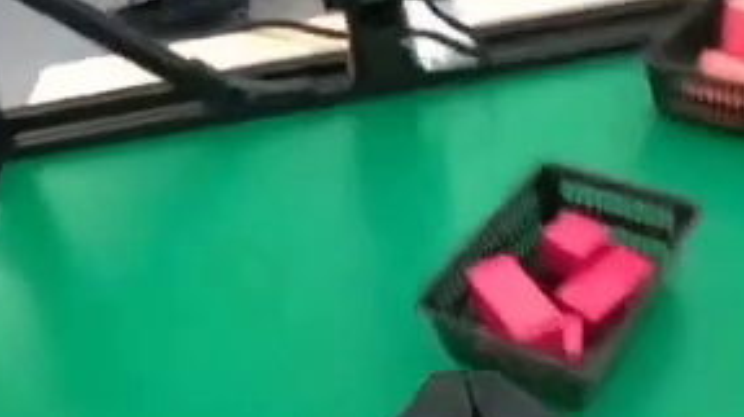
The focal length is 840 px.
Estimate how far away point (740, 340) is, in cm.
48.3
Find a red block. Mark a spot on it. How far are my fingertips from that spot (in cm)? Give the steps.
Where the fingertips would meet: pixel (462, 402), depth ~ 10.9 cm
Red block: pixel (574, 234), depth ~ 52.3 cm
Forward = object depth - fingertip depth = 52.3 - 10.9 = 41.4 cm
Right of the fingertips ~ 11.0 cm
Down from the fingertips ~ -3.5 cm
Distance = sqrt(forward**2 + right**2 + down**2) = sqrt(41.4**2 + 11.0**2 + (-3.5)**2) = 43.0 cm
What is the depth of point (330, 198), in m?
0.642
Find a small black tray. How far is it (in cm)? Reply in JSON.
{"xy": [649, 218], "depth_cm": 51.8}
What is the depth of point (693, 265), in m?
0.534
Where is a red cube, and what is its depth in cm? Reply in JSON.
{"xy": [597, 293], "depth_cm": 49.9}
